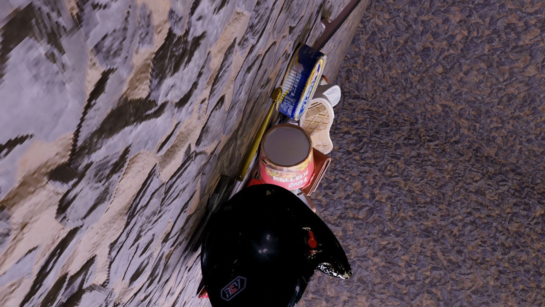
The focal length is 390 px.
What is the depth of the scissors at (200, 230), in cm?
62.2
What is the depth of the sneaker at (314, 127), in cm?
97.5
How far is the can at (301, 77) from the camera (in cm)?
75.9
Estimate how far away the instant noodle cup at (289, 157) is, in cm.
86.7
